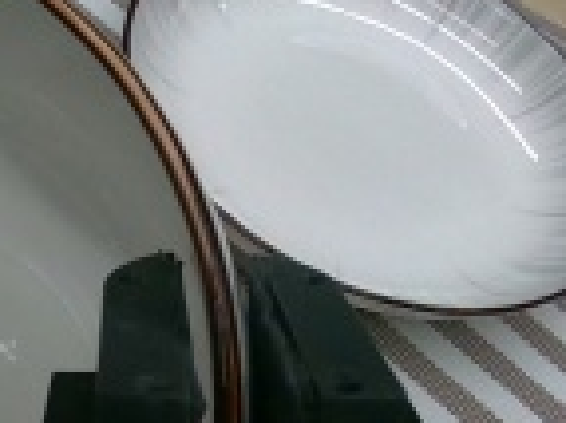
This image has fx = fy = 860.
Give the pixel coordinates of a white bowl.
(219, 369)
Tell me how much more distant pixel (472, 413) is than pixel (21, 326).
15.4 centimetres
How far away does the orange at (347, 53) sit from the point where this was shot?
not in frame
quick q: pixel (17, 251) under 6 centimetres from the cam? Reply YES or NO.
NO
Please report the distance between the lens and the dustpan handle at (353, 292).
no dustpan handle in this image
